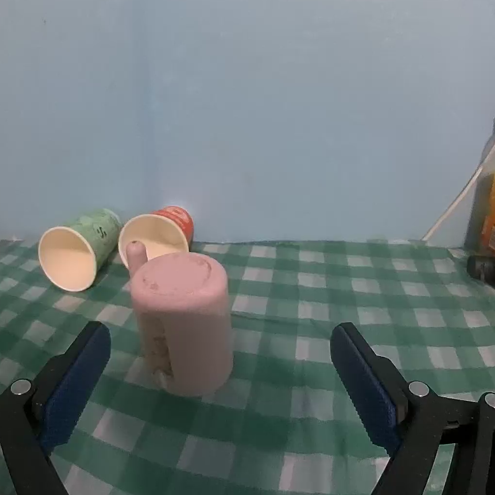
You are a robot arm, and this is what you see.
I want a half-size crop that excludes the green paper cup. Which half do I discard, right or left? left
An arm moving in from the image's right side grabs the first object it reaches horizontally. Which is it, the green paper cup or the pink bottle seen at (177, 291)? the pink bottle
